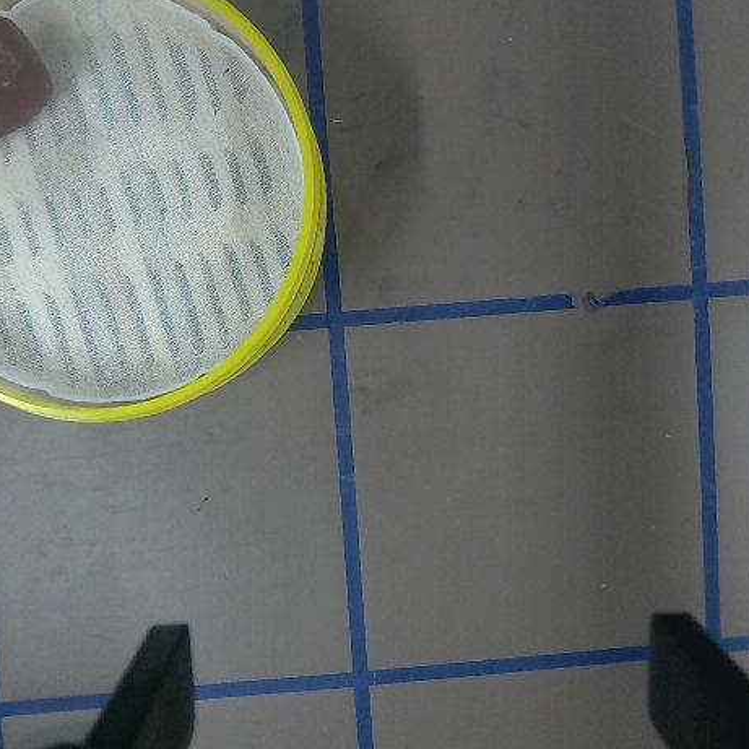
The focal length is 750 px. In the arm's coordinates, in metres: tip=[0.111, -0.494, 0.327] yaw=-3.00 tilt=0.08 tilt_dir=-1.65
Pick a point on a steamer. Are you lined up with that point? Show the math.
Steamer: at (90, 189)
Spot straight below the gripper: (371, 442)
Error right in the image ~ -0.150 m
Error up in the image ~ 0.149 m
Image right, in the arm's axes = (cos(yaw), sin(yaw)) = (cos(-3.00), sin(-3.00)) = (-0.990, -0.141)
Image up, in the arm's axes = (-sin(yaw), cos(yaw)) = (0.141, -0.990)
Move = error right * image right + error up * image up = -0.150 * (-0.990, -0.141) + 0.149 * (0.141, -0.990) = (0.170, -0.126) m
Goal = tip + move = (0.111, -0.494) + (0.170, -0.126) = (0.281, -0.620) m
Length of the move = sqrt(0.170**2 + (-0.126)**2) = 0.212 m
Lined up (within 0.02 m)? 0.212 >= 0.02, so no
